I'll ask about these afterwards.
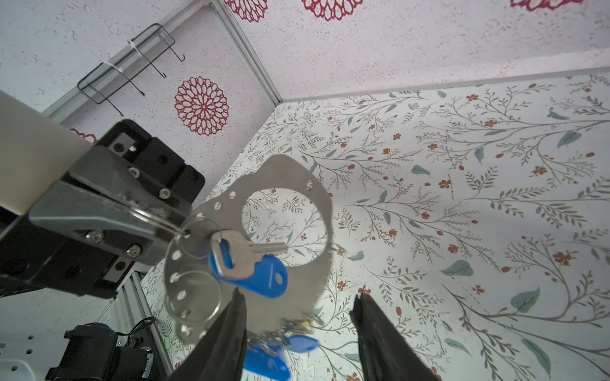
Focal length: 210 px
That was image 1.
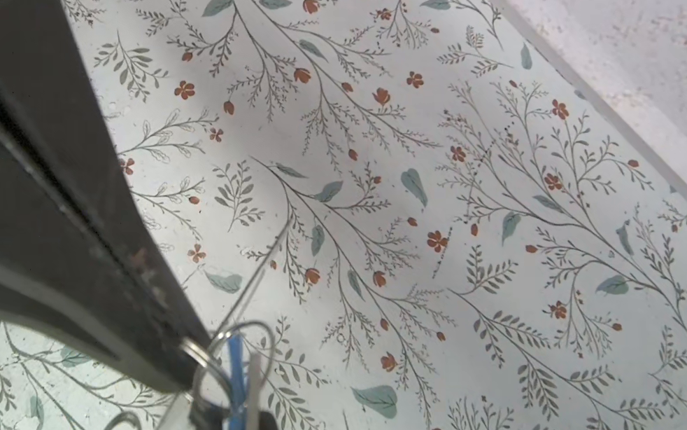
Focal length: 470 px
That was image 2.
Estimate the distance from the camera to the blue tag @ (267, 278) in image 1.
Roughly 11.6cm.

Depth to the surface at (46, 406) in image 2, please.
Approximately 27.2cm.

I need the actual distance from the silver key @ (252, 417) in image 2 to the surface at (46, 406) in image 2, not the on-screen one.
Around 26.2cm.

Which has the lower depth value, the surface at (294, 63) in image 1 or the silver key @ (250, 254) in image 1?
The nearer one is the silver key @ (250, 254) in image 1.

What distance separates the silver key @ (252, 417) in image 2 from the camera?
Its depth is about 8.8cm.

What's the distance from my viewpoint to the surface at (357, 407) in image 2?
Its depth is about 34.7cm.

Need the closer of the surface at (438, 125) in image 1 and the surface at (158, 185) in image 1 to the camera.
It looks like the surface at (158, 185) in image 1 is nearer.

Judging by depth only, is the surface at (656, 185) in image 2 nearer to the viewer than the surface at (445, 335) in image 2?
no

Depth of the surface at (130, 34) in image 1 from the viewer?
Somewhere near 54.2cm.

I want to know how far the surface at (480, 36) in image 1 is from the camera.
Roughly 40.1cm.

